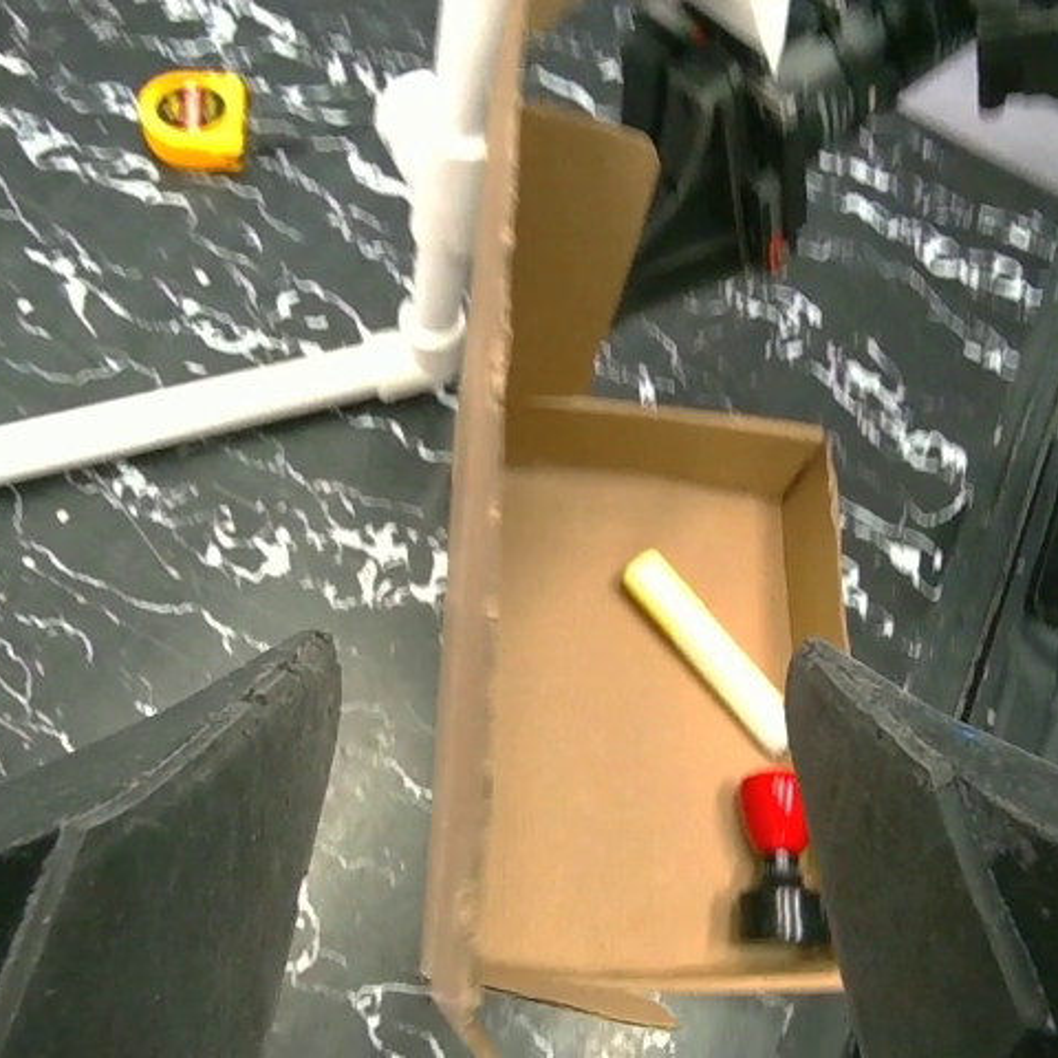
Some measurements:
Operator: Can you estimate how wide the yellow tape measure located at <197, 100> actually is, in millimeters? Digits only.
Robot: 59
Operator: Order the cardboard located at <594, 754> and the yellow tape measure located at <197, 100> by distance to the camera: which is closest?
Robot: cardboard
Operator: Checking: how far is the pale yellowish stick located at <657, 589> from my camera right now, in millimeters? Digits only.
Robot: 479
